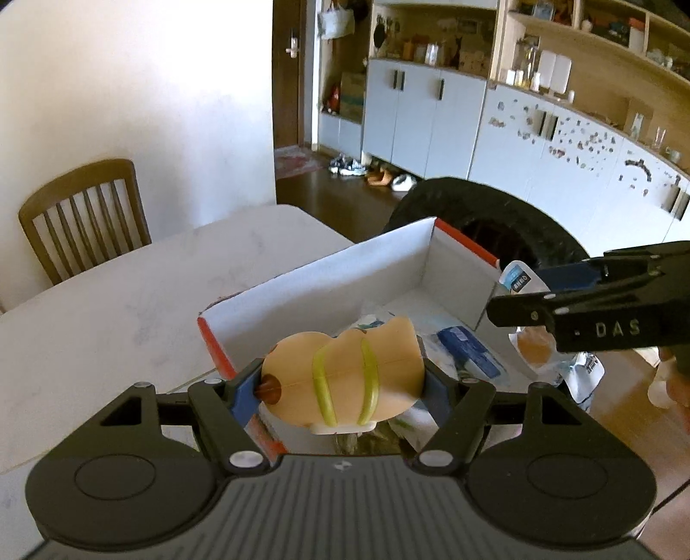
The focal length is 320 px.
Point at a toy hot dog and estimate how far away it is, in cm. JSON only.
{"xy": [345, 379], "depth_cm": 11.7}
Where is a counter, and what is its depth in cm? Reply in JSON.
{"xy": [108, 310], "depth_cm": 37.0}
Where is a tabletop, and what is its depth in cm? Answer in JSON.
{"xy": [130, 310], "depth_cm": 37.5}
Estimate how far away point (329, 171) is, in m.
2.654
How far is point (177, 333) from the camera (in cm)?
35.7
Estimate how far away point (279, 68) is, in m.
2.421
